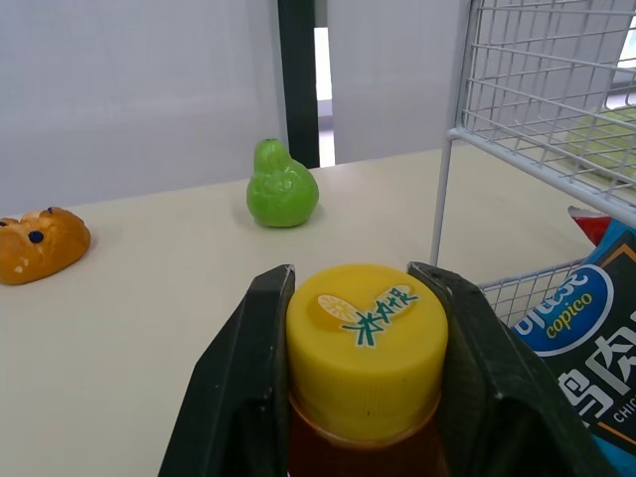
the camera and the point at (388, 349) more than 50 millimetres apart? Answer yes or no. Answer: yes
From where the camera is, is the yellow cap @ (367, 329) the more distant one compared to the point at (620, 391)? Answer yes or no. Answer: no
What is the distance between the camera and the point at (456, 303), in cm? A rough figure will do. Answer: About 7 centimetres from the camera.
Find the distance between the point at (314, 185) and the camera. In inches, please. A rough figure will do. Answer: It's roughly 16 inches from the lens.
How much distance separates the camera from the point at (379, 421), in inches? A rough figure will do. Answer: 3 inches.
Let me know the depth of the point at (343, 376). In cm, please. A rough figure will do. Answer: I'd say 6 centimetres.
